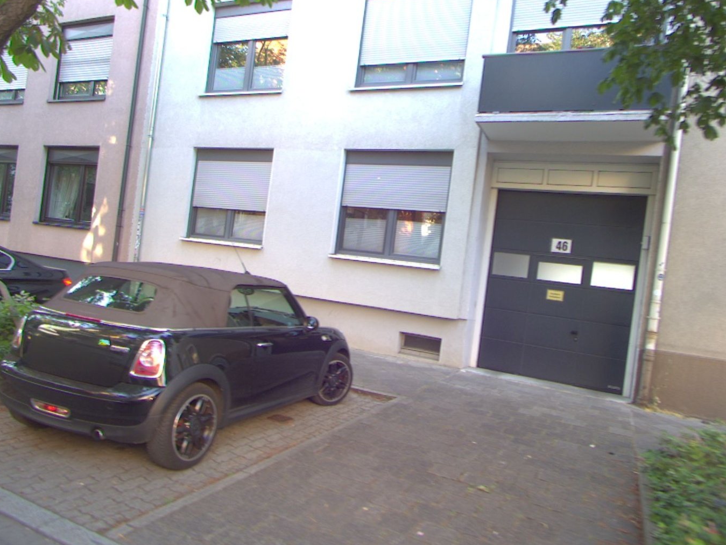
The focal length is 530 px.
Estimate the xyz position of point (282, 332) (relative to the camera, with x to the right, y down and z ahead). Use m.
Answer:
(-0.74, 0.54, 4.94)

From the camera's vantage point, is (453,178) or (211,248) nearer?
(453,178)

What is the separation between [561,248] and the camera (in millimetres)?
8744

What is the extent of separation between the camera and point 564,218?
8.74 metres

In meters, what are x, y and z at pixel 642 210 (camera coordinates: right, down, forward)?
(4.39, -0.93, 8.24)

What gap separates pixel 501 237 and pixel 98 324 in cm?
691

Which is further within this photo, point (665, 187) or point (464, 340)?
point (464, 340)

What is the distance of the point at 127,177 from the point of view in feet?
40.6

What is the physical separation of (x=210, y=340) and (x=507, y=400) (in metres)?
4.41

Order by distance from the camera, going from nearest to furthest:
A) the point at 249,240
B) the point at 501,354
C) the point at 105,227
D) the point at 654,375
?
the point at 654,375 → the point at 501,354 → the point at 249,240 → the point at 105,227

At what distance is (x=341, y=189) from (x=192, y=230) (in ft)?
12.3

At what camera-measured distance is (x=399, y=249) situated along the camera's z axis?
31.2 feet

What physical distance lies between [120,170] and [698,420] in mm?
12308

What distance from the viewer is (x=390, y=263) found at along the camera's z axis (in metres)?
9.26

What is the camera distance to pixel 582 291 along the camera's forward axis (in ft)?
28.0

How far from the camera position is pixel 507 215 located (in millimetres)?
9160

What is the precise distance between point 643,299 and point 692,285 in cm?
71

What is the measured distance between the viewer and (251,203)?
1088 centimetres

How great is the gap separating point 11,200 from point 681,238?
18832mm

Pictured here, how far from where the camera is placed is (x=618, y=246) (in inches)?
330

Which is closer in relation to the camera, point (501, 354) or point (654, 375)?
point (654, 375)

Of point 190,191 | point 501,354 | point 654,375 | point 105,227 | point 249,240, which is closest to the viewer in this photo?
point 654,375

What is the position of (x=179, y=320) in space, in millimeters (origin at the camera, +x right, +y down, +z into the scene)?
(-1343, 341, 3920)
